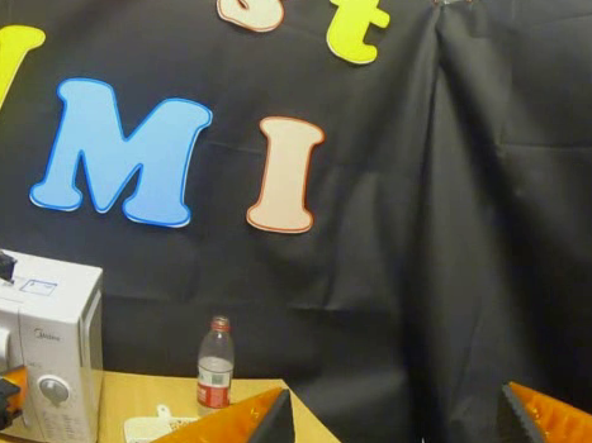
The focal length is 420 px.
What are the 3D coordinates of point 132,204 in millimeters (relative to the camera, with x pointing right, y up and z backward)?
(-346, 39, -804)

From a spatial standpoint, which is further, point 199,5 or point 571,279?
point 199,5

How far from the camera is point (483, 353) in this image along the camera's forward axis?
2.512ft

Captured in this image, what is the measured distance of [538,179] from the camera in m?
0.713

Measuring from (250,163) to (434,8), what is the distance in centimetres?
81.7

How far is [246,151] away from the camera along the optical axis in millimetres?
893

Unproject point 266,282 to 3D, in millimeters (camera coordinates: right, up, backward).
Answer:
(-70, -157, -918)

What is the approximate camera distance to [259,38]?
0.875m

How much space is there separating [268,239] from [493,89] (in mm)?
670

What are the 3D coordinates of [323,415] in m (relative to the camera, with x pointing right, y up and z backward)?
(0.043, -0.546, -0.905)

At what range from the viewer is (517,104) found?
78.1cm

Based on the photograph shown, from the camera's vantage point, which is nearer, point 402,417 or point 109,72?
point 109,72

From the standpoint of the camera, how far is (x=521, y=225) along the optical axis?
2.438ft

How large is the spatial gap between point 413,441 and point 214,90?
43.75 inches

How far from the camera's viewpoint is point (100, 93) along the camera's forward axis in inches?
29.51

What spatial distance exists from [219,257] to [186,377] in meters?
0.321

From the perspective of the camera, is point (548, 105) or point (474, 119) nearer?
point (548, 105)

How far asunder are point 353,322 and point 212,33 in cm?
84.8

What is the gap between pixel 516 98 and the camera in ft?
2.576

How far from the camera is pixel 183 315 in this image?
849 mm

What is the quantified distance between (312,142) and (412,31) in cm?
50.5
